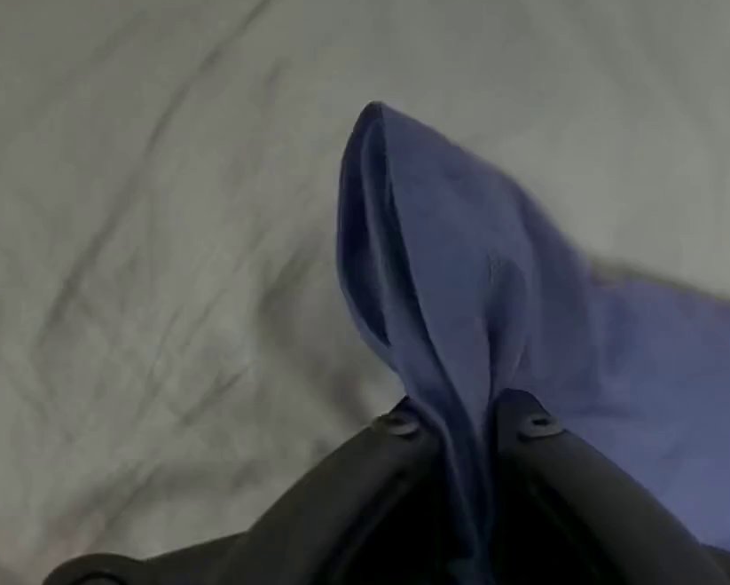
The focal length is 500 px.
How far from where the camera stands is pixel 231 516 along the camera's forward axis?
15.2 centimetres

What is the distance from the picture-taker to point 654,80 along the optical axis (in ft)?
0.750

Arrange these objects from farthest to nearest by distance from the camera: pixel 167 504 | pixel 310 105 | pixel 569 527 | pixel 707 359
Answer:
pixel 707 359 → pixel 310 105 → pixel 167 504 → pixel 569 527

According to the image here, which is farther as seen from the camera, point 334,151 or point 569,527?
point 334,151

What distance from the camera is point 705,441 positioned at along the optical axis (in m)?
0.194

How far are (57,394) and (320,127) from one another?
0.129 m

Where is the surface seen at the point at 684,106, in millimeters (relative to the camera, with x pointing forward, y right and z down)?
(233, 182, -102)

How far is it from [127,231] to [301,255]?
5.9 cm

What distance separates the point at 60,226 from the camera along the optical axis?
149 millimetres

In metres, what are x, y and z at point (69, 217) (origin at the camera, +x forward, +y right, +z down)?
(0.150, -0.099, -0.019)

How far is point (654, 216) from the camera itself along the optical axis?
0.213 m

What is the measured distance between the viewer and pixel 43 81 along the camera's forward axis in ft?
0.496

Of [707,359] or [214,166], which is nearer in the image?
[214,166]

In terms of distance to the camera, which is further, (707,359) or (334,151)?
(707,359)

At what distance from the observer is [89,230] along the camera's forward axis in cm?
15.2

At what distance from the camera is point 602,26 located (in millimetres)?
224

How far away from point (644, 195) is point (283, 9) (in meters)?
0.187

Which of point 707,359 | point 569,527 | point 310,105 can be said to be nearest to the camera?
point 569,527

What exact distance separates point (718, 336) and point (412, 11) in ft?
0.696

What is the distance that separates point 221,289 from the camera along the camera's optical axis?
0.527ft

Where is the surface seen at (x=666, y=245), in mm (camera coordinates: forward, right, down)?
(212, 144, -18)
